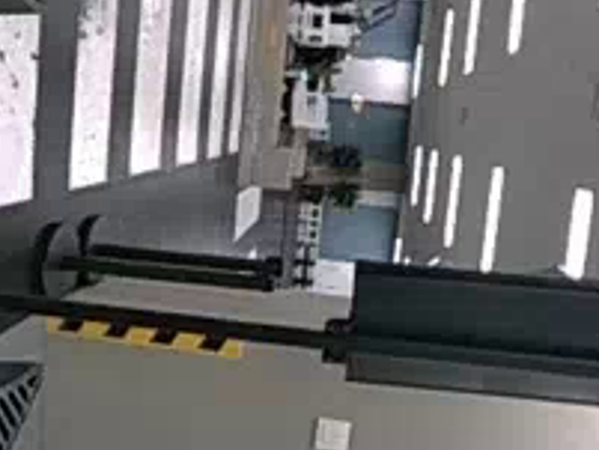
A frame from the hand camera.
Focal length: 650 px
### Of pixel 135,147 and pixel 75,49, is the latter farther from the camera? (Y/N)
N.

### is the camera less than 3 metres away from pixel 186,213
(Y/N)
N.

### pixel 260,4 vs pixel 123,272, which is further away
Given pixel 260,4 and pixel 123,272, the farther one from the lens is pixel 260,4.

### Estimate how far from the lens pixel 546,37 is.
Pixel 546,37 sits 5.53 metres from the camera.

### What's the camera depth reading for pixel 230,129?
Pixel 230,129 has a depth from the camera of 6.04 metres.

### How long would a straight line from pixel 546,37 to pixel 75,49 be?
The direct distance between pixel 546,37 and pixel 75,49 works out to 4.36 metres.

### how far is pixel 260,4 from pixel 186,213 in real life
The vector from pixel 186,213 to pixel 260,4 has a length of 3.19 metres.

